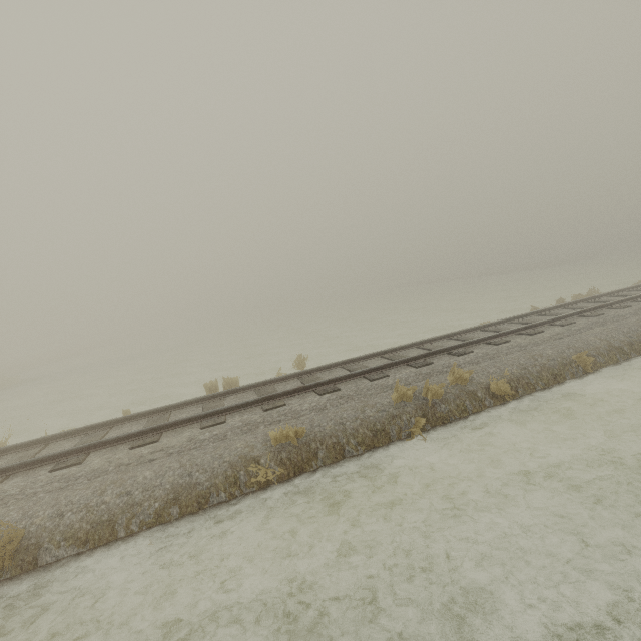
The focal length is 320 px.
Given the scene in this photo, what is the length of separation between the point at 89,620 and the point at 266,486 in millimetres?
2814

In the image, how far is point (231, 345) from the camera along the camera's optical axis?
29.1 metres

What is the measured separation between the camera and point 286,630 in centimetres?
379

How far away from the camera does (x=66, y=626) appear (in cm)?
432

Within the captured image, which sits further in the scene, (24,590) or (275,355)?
(275,355)

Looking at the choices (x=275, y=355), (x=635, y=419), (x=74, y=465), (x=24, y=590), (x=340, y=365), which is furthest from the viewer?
(x=275, y=355)

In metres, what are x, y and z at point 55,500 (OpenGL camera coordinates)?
(-4.54, -3.08, -5.49)

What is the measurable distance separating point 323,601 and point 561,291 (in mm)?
29550

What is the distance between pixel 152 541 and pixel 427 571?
4107 millimetres

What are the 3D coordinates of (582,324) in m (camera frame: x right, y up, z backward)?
(8.47, -0.11, -10.36)

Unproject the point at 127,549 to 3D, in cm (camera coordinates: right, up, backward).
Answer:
(-302, -359, -502)

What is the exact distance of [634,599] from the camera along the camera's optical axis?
3467mm

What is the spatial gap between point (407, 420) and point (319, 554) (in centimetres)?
304

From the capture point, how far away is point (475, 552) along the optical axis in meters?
4.37

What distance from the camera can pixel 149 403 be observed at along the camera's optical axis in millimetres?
15234

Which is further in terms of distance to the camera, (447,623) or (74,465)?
(74,465)

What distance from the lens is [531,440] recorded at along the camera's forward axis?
6.71m

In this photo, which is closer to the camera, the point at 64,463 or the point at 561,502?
the point at 561,502

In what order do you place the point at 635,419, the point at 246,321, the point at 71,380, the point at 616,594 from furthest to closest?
the point at 246,321 → the point at 71,380 → the point at 635,419 → the point at 616,594

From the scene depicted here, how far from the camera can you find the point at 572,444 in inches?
250

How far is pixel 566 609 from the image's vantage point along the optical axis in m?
3.49
